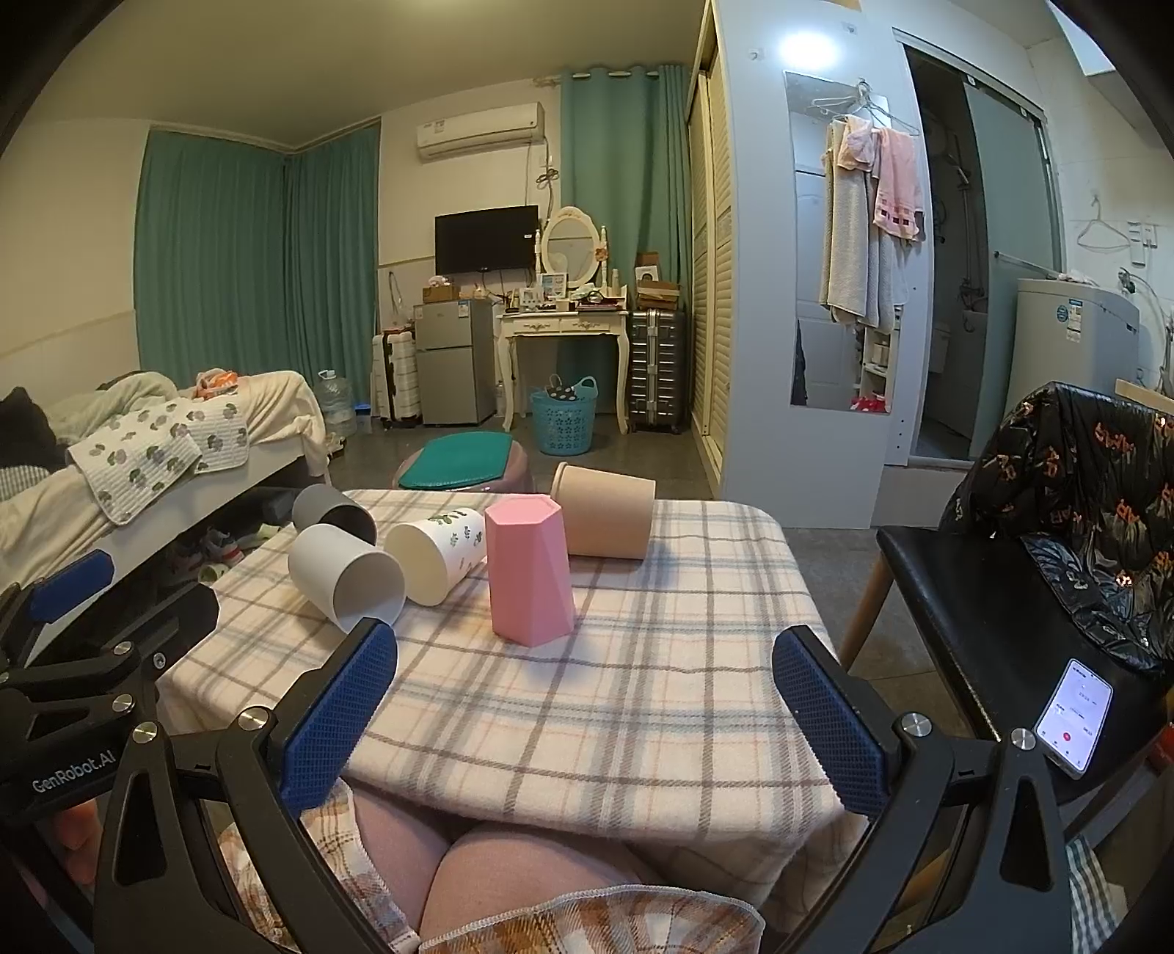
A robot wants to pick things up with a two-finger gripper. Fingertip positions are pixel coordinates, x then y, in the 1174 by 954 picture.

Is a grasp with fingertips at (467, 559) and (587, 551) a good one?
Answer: Yes

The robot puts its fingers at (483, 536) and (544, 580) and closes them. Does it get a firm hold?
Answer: Yes

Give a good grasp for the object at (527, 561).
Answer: [[473, 556], [580, 546]]

